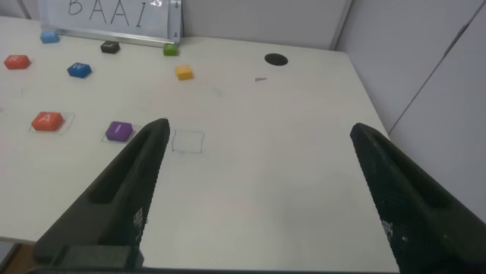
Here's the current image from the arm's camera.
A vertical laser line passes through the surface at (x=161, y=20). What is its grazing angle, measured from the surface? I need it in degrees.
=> 27°
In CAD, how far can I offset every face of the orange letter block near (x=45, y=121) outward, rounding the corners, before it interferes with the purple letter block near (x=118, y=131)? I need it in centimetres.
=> 8.4 cm
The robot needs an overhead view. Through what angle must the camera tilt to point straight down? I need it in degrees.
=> 44°
